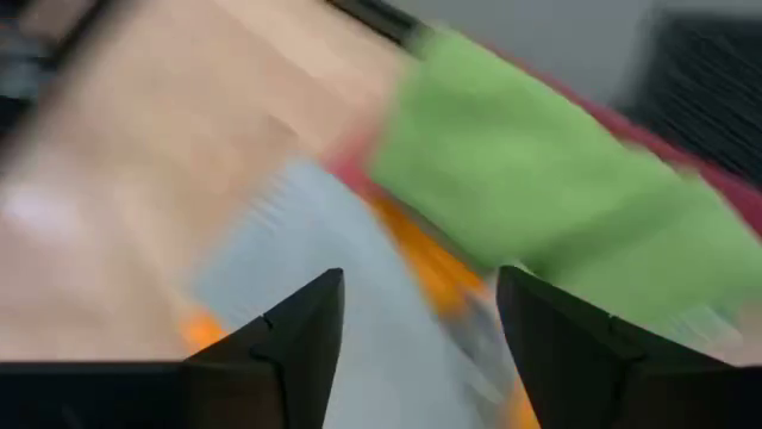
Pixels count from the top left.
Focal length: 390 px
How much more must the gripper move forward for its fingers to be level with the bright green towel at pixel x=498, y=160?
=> 9.7 cm
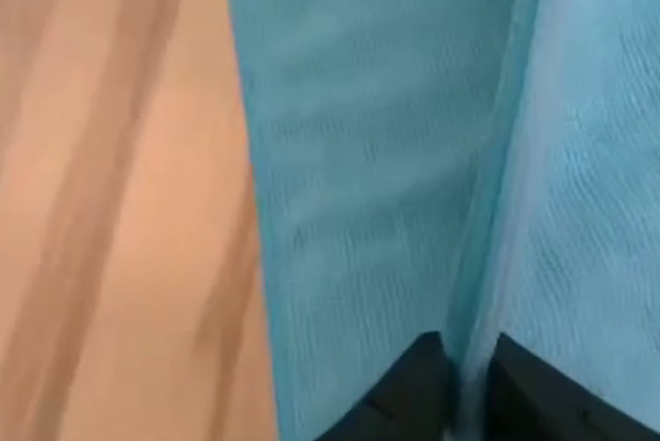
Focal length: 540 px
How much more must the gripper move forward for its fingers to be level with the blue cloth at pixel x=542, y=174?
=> 4.6 cm
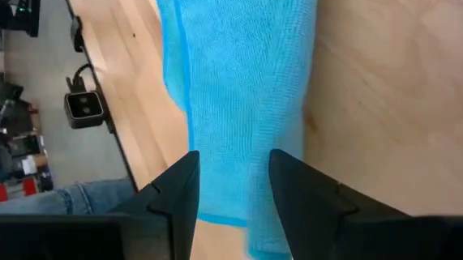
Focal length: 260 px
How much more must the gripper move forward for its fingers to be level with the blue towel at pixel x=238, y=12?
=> 9.3 cm
